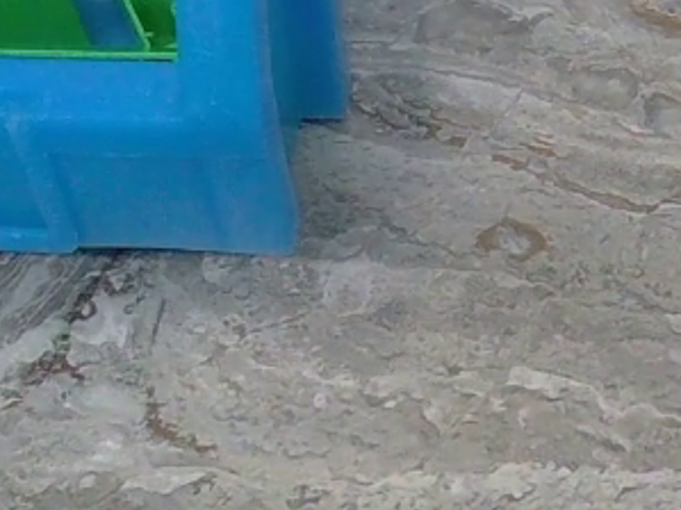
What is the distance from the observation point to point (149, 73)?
0.492 ft

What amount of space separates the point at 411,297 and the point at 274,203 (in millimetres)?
41

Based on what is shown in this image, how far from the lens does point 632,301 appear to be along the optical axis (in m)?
0.178

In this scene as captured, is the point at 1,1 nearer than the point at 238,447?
No

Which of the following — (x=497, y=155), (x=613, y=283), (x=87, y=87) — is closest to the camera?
(x=87, y=87)

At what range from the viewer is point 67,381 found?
182 mm

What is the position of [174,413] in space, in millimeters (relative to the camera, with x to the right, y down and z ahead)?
(-32, 31, 174)

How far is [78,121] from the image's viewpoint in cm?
14.9

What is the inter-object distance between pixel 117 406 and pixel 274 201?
53mm

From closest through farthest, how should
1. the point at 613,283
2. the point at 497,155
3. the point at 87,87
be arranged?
the point at 87,87 < the point at 613,283 < the point at 497,155

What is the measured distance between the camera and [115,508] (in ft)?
0.533

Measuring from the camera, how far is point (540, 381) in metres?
0.169

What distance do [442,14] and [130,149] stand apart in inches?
4.88

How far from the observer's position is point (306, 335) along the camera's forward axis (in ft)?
0.598

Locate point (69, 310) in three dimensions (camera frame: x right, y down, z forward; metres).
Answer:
(-0.056, 0.012, 0.194)

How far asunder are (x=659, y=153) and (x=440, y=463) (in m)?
0.095

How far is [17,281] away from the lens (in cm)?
20.1

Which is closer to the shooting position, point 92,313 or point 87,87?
point 87,87

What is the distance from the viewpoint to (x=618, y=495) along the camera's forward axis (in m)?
0.152

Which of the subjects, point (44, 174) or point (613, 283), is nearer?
point (44, 174)

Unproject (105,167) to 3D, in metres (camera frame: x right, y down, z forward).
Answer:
(-0.039, -0.015, 0.157)

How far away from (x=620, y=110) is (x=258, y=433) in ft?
0.390

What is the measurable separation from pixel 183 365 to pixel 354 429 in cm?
3.8
